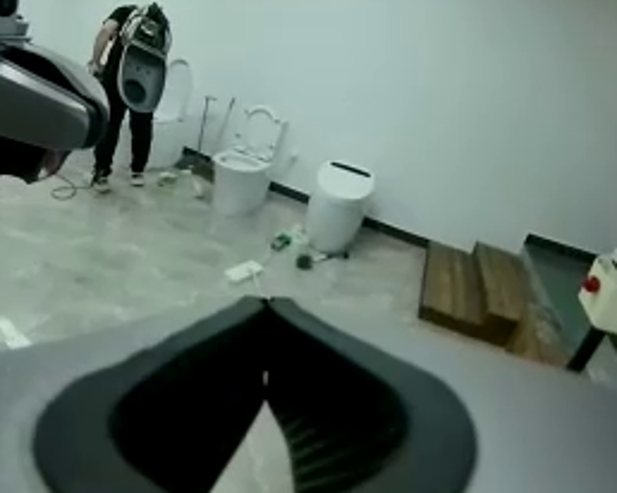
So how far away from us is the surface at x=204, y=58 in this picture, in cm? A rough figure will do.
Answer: 291
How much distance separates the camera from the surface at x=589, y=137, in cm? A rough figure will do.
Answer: 220
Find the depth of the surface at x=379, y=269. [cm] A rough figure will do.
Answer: 246
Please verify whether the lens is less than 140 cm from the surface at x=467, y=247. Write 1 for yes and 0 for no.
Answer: 0
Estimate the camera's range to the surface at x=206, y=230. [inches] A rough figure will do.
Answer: 89
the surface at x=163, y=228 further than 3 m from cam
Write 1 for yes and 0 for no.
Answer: 0
